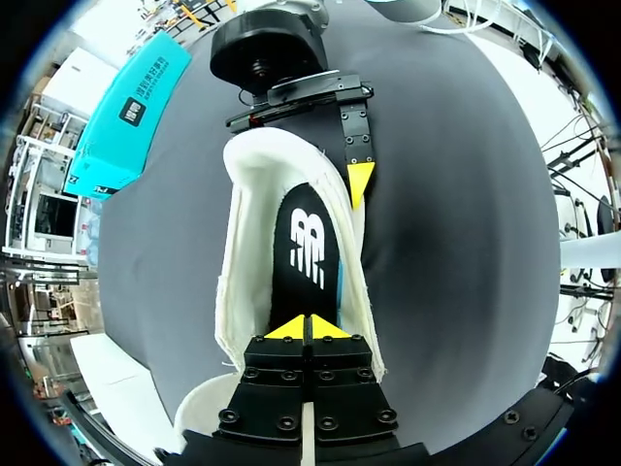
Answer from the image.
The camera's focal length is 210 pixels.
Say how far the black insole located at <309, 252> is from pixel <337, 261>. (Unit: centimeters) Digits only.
2.3
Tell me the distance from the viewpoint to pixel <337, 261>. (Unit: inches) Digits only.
5.8
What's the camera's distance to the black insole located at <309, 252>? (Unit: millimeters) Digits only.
155
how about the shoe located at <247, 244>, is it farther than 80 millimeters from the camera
Yes
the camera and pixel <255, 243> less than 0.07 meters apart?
No
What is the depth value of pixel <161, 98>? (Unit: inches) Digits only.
11.6
